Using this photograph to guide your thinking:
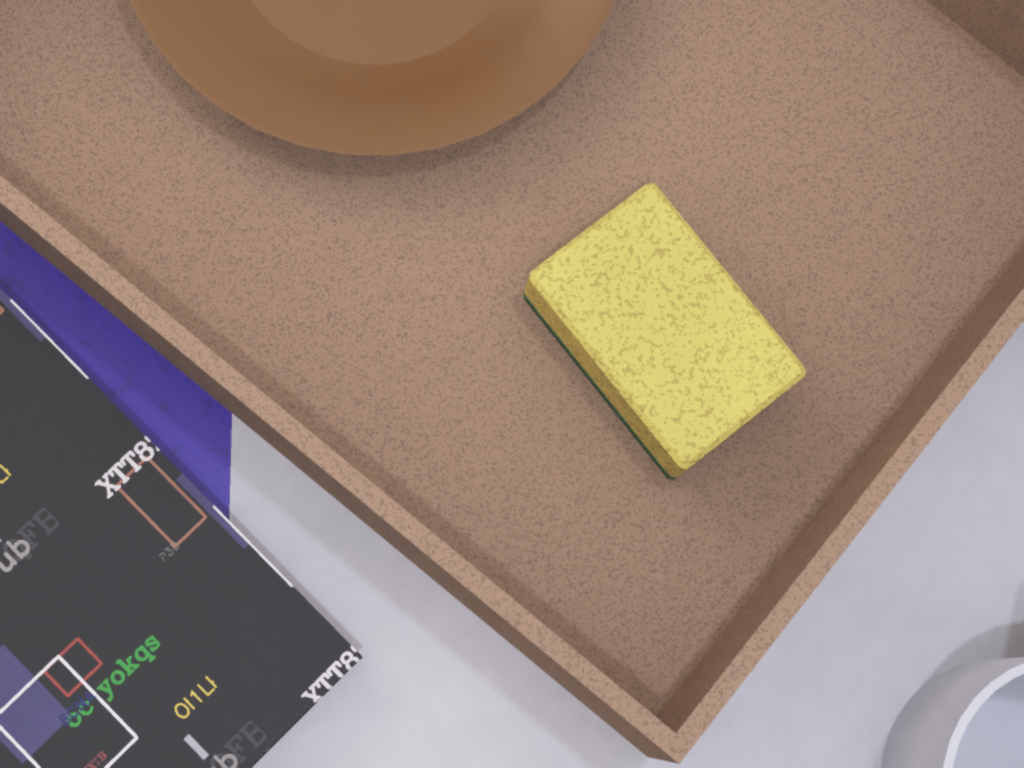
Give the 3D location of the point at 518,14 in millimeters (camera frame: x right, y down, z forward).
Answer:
(2, -139, 687)

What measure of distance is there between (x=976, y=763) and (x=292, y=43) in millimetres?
364

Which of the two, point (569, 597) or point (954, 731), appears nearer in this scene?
point (954, 731)

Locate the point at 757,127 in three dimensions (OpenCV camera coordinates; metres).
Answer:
(0.093, -0.097, 0.694)

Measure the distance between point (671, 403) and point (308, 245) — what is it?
14.8 centimetres

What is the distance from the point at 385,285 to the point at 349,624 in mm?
125

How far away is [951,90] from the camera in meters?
0.70

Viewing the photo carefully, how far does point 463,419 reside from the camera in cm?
66.8

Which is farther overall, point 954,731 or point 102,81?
point 102,81

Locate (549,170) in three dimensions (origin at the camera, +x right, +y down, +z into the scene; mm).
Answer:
(14, -80, 686)

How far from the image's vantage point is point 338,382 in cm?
66.7

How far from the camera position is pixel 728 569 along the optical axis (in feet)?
2.18

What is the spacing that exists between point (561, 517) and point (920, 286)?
16.2cm

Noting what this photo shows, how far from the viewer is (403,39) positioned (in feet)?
2.25

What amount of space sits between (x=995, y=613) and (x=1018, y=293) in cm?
12.7

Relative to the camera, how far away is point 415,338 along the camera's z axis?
2.205 feet

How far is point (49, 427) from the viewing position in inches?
25.15

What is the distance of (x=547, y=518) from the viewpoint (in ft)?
2.18

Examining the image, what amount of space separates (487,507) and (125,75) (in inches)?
8.29

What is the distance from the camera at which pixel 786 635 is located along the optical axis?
665mm
